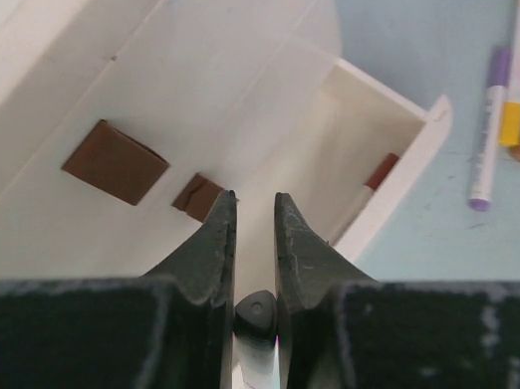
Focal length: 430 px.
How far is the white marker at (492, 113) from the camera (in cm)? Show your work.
True size ≈ 12.5 cm
Edge pixels: (478, 210), (503, 46)
Size in the image = √((503 − 478)² + (210 − 46)²) = 166 px
Depth = focal length × true size ÷ size in the image = 430 × 12.5 ÷ 166 = 32.4 cm
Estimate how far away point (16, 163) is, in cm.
12.0
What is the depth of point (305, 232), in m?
0.105
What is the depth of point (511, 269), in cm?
28.4
